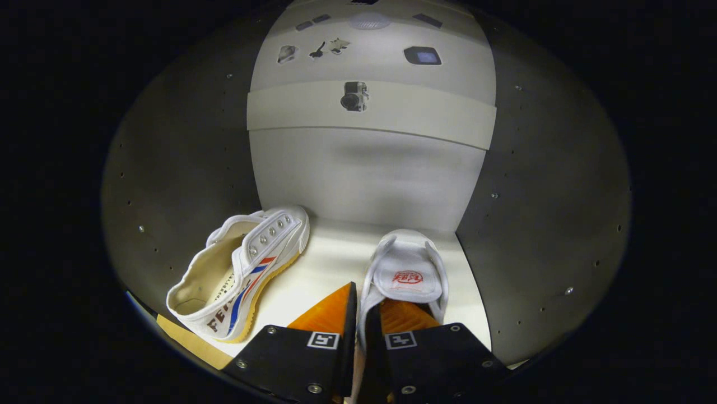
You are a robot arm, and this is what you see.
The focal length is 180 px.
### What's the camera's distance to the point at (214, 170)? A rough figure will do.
About 16 centimetres from the camera.

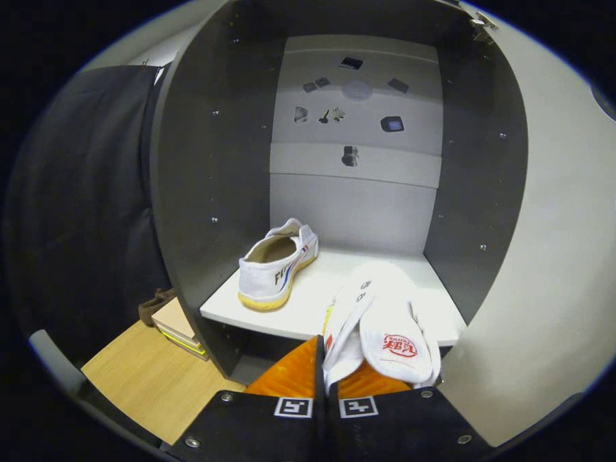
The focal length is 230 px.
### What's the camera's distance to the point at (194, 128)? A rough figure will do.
About 20 centimetres from the camera.

